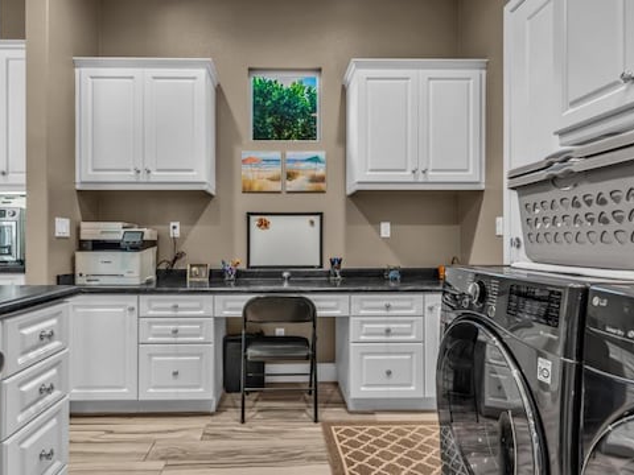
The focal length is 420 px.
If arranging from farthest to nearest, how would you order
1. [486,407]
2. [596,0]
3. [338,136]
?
[338,136], [596,0], [486,407]

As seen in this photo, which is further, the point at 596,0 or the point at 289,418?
the point at 289,418

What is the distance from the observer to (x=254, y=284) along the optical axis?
2.92m

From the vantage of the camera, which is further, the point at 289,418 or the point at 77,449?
the point at 289,418

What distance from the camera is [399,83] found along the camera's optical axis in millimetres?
3044

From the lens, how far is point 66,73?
2717 millimetres

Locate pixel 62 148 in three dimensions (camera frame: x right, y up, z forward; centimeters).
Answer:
(-172, 60, 268)

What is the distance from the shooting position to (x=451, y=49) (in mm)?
3528

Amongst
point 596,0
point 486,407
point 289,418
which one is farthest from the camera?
point 289,418

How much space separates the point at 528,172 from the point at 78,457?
2489 mm

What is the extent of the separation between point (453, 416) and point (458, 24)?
10.6ft

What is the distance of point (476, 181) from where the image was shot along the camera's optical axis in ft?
10.2

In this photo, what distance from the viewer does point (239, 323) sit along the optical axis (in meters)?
3.28

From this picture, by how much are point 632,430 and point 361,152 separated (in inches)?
99.4

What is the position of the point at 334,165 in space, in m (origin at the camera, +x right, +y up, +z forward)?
(0.14, 0.59, 3.45)

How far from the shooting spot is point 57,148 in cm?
261

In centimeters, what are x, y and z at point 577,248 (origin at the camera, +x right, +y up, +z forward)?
(68, -3, 115)

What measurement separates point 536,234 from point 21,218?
3283 mm

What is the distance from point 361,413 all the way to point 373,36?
2.91 metres

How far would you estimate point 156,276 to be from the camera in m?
3.19

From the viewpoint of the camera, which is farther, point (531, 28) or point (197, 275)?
point (197, 275)

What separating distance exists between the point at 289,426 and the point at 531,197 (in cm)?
197

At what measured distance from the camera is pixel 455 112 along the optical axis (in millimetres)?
3076
